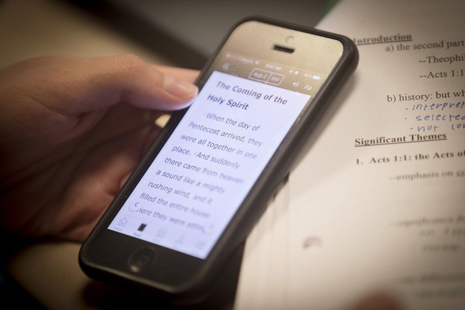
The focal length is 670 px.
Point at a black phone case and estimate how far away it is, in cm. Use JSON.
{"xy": [258, 190], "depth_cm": 23.2}
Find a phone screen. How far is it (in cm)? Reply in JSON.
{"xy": [216, 154], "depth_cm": 24.7}
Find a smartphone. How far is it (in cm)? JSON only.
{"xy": [218, 159], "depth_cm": 24.6}
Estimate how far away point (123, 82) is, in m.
0.26
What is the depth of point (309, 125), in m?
0.24
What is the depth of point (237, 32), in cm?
27.5
